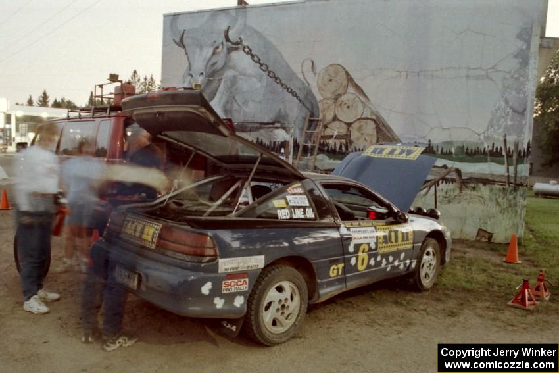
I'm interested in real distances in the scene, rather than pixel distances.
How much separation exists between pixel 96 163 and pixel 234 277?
7.41 feet

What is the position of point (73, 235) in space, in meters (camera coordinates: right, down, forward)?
(-2.34, 0.56, 4.81)

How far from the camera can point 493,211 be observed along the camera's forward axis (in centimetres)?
897

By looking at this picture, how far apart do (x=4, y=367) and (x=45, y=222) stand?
57.1 inches

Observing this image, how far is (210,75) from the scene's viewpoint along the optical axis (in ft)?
38.5

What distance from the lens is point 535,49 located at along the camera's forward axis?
331 inches

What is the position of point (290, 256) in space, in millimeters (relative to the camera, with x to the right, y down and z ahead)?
(95, 609, 3705)

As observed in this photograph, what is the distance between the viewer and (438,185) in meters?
9.37

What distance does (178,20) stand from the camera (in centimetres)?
1202

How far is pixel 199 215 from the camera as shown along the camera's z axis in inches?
162

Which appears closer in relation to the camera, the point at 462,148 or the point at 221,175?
the point at 221,175

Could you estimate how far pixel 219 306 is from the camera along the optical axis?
3236 millimetres

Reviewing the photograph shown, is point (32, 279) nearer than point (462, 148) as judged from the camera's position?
Yes

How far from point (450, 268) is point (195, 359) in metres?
4.60

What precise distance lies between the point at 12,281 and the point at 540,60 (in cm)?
3009

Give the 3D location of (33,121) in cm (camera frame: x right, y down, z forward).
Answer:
(-3296, -874, 5694)

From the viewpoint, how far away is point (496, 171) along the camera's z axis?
884 cm

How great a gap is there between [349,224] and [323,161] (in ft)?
20.1

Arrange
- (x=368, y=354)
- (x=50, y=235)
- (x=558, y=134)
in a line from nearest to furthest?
(x=368, y=354) → (x=50, y=235) → (x=558, y=134)

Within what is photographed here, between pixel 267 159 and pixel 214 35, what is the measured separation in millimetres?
8636

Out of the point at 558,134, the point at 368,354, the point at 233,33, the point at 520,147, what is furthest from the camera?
the point at 558,134

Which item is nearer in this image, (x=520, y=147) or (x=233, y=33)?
(x=520, y=147)

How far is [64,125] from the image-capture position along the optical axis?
6.62m
